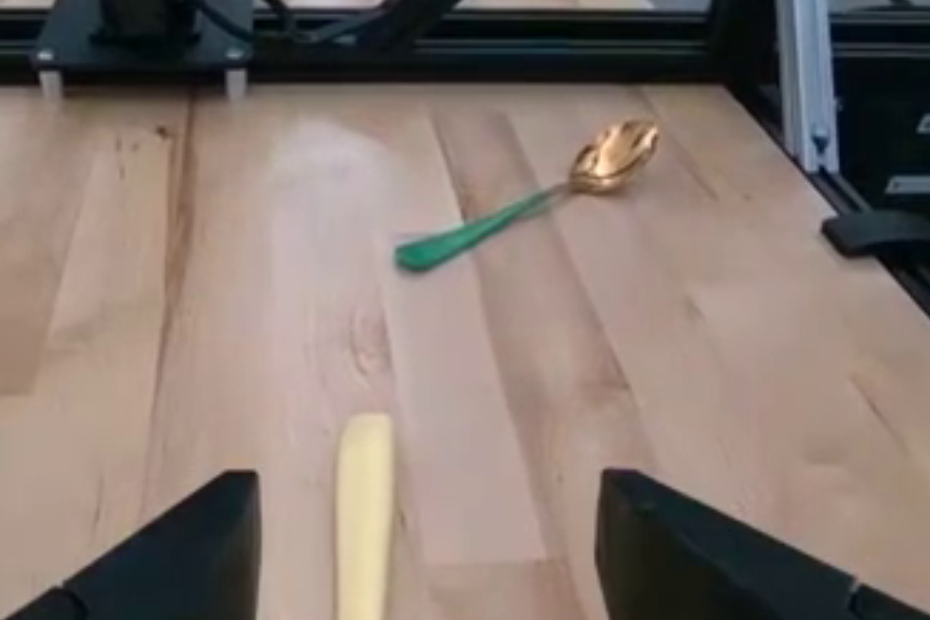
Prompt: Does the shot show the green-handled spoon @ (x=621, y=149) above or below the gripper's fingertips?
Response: above

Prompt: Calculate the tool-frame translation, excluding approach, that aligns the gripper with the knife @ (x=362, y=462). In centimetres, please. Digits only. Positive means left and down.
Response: 0.6, 8.6

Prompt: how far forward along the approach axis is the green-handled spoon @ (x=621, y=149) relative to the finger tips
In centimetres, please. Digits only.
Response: 38.9

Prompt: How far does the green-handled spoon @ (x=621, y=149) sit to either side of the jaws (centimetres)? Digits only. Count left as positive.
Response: -13.0

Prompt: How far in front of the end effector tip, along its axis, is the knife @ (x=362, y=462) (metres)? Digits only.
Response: 0.190

